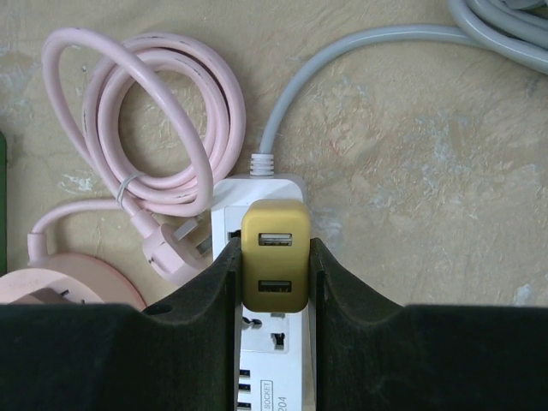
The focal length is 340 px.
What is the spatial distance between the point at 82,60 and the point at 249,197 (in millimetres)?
137

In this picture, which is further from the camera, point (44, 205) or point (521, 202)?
point (44, 205)

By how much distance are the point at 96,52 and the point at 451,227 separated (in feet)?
0.766

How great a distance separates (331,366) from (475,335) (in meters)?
0.046

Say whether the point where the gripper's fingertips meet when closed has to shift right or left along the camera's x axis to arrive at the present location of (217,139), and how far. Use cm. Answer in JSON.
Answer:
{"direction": "left", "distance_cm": 3.3}

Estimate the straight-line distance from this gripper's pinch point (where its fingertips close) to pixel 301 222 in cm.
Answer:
3.1

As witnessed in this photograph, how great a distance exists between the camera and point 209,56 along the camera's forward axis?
0.178 m

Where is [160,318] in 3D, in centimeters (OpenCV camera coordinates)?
(-2.4, 2.2, 6.8)

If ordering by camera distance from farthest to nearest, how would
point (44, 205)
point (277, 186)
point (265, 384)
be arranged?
point (44, 205)
point (265, 384)
point (277, 186)

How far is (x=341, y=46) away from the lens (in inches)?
7.03

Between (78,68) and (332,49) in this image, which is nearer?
(332,49)

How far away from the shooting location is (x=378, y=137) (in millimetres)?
188

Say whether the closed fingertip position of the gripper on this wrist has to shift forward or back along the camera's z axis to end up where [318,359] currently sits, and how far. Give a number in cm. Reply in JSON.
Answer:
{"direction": "back", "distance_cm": 5.6}

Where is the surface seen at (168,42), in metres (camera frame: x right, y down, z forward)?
(-0.059, -0.089, 0.177)

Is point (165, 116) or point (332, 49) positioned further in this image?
point (165, 116)

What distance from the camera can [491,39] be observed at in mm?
156

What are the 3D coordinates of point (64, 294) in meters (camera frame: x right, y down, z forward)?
(-0.130, 0.051, 0.201)

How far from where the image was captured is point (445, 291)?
0.655 ft

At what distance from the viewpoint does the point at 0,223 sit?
224 millimetres

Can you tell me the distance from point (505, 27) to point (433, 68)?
34 mm

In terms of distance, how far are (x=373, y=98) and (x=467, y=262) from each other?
10.9 cm

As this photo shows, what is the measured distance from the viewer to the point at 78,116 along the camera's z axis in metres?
0.208

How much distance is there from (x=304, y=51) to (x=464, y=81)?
0.286ft

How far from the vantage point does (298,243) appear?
0.123 meters

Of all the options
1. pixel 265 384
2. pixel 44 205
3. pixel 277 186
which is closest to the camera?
pixel 277 186

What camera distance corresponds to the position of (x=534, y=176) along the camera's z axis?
0.594 feet

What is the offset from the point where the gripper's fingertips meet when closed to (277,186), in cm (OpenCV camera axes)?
(0.0, -2.8, 2.1)
